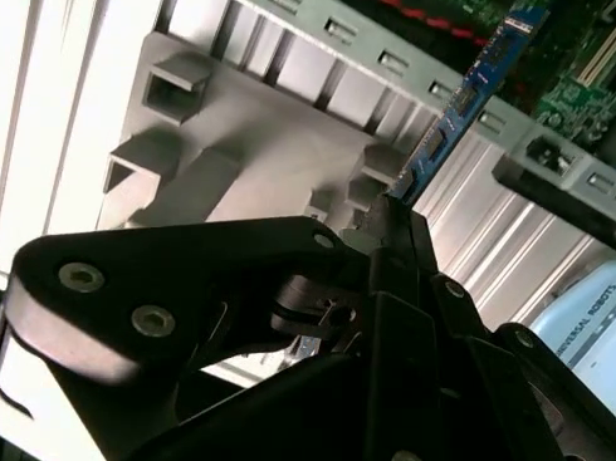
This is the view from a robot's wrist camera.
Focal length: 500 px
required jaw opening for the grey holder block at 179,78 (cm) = 4
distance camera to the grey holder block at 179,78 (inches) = 12
